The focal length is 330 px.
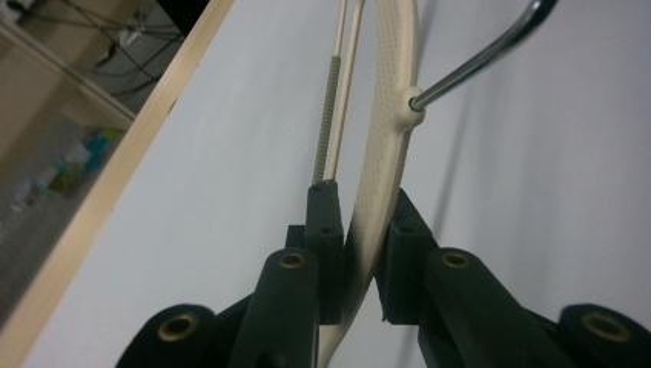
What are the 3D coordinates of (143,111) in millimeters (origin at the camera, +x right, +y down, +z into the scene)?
(-248, -100, 451)

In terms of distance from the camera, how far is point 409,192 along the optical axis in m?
0.228

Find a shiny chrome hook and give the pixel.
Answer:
(484, 57)

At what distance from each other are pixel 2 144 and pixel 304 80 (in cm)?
143.3

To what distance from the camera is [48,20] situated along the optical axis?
1214mm

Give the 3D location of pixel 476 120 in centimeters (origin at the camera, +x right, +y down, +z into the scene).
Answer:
(10.6, -4.5, 23.3)

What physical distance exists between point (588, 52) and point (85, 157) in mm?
1968

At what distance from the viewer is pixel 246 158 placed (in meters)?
0.303

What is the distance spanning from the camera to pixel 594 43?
0.226 metres

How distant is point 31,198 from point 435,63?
212.3cm

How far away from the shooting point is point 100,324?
279 millimetres

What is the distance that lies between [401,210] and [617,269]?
0.153 metres

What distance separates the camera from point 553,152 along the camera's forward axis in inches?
8.01

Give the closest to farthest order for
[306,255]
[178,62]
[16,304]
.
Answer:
[306,255] < [178,62] < [16,304]

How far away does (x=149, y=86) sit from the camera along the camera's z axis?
170.4 cm

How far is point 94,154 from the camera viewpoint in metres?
1.654

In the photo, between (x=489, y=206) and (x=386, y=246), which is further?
(x=489, y=206)

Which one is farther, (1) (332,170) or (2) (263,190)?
(2) (263,190)
